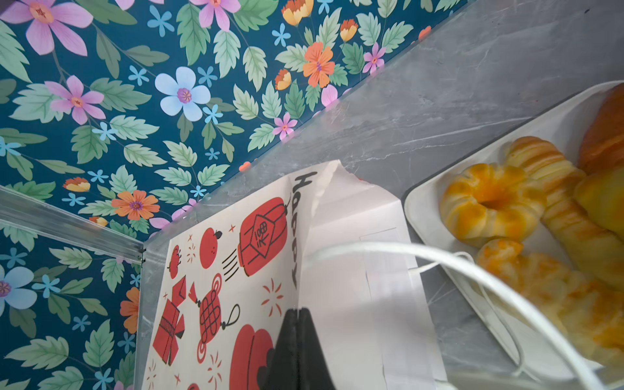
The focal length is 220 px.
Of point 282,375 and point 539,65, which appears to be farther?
point 539,65

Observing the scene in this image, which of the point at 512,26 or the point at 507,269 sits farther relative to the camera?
the point at 512,26

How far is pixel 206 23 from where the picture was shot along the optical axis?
349mm

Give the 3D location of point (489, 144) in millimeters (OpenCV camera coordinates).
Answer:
(258, -68, 295)

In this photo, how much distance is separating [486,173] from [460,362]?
0.190 m

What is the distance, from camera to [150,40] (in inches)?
13.20

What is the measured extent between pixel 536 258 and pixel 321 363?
0.814 feet

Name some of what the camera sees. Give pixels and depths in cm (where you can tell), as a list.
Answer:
- white cord handle [473,270]
- fake bread [489,202]: 24.4 cm

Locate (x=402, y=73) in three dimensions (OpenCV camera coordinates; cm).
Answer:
(21.0, -23.8, 44.6)

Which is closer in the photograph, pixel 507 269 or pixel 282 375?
pixel 282 375

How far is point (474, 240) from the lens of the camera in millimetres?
246

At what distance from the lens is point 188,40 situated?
35.3cm

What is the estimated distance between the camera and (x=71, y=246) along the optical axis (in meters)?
0.452

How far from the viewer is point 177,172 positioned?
1.576 ft

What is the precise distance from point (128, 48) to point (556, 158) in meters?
0.574

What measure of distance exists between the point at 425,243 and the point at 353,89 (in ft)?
1.224

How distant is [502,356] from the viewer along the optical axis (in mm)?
210

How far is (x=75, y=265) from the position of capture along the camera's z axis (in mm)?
441
